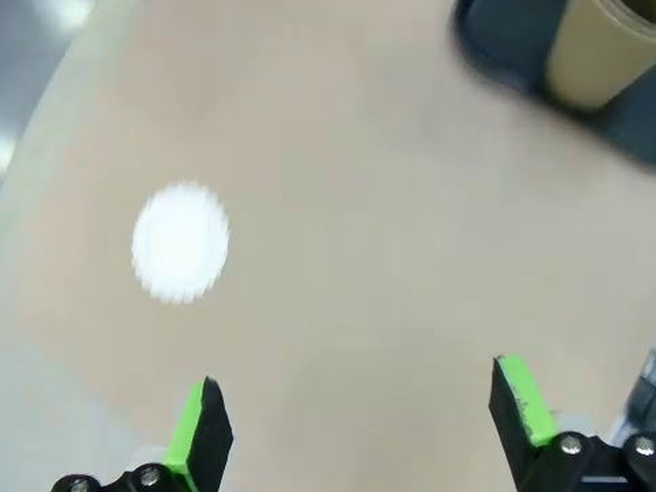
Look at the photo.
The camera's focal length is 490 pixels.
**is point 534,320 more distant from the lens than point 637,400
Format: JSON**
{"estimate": false}

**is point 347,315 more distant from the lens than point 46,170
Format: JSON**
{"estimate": false}

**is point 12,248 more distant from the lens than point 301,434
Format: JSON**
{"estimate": true}

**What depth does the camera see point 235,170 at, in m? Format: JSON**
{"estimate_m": 0.429}

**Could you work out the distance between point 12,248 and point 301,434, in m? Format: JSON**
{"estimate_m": 1.583}

